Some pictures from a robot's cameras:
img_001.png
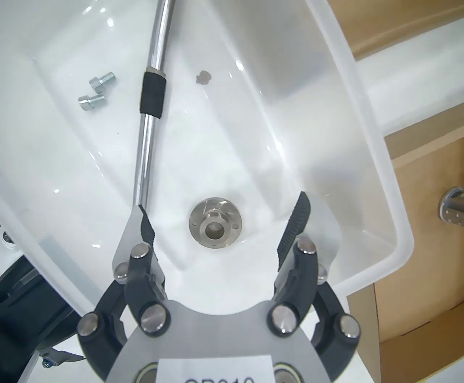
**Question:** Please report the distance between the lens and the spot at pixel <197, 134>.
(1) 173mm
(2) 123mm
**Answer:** (1) 173mm

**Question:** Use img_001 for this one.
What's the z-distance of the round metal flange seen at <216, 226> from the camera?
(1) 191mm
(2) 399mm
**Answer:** (1) 191mm

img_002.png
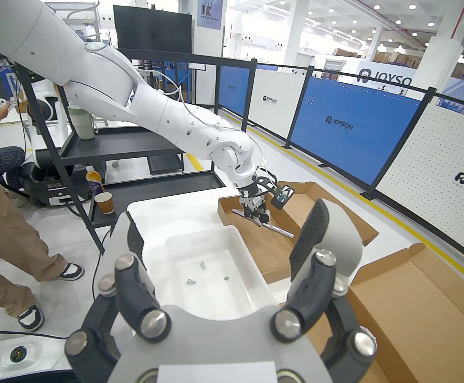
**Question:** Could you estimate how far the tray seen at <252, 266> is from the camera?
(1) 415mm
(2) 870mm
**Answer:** (1) 415mm

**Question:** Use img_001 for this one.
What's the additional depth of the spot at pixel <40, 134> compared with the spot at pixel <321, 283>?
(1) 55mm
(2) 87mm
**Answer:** (2) 87mm

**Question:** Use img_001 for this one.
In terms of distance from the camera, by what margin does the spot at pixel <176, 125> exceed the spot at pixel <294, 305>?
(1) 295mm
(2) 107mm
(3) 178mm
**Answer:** (2) 107mm

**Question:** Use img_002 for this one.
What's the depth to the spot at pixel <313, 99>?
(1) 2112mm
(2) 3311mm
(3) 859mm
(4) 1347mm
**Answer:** (1) 2112mm

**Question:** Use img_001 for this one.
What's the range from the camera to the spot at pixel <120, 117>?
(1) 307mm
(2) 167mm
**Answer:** (2) 167mm

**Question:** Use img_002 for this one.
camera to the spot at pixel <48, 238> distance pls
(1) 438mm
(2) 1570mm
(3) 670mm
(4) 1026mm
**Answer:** (4) 1026mm

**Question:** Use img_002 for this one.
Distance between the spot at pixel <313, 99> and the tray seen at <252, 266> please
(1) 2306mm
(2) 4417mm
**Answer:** (1) 2306mm

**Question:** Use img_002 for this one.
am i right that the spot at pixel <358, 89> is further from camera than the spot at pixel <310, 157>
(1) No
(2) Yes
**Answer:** (1) No

